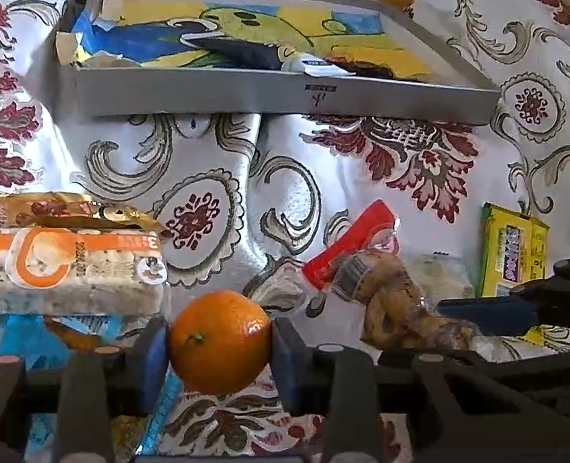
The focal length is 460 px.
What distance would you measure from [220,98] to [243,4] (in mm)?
251

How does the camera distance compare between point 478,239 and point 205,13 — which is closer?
point 478,239

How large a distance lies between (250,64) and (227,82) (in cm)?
6.6

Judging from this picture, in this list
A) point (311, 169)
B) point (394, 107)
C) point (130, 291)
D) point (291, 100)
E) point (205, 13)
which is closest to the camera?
point (130, 291)

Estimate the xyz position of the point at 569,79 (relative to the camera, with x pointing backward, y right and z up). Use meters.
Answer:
(-0.376, 0.286, 0.143)

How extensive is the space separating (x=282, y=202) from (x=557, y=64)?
337 mm

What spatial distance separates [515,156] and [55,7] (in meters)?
0.408

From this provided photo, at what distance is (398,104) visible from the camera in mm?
347

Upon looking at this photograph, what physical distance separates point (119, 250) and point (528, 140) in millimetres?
382

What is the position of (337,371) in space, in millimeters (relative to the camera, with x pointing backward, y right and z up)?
(-97, 12, -30)

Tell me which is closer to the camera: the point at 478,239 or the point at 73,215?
the point at 73,215

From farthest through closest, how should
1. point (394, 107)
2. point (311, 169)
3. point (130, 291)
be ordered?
1. point (394, 107)
2. point (311, 169)
3. point (130, 291)

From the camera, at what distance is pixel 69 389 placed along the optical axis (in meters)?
0.077

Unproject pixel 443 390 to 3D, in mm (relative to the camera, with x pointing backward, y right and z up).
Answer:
(-84, 32, -31)

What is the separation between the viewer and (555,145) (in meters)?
0.372

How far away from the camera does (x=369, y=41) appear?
494mm

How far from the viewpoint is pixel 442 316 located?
209 mm

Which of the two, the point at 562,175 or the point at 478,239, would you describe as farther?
the point at 562,175

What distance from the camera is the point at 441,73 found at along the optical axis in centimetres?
44.8

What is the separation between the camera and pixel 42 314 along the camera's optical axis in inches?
7.55

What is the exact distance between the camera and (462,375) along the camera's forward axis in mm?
88

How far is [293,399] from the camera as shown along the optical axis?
0.335ft

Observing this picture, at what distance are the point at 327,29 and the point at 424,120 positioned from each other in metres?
0.201
